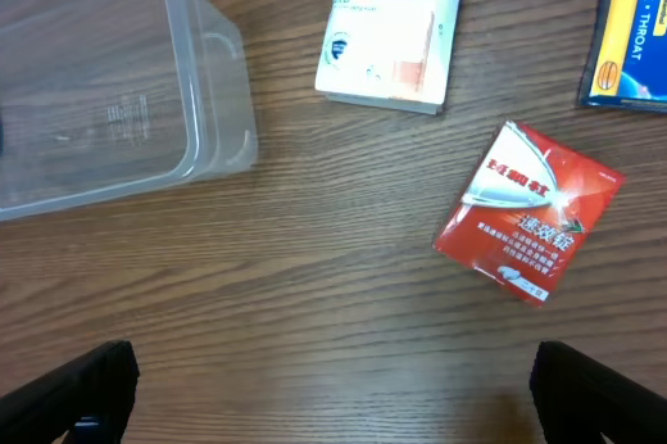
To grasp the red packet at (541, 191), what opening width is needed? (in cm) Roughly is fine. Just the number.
7
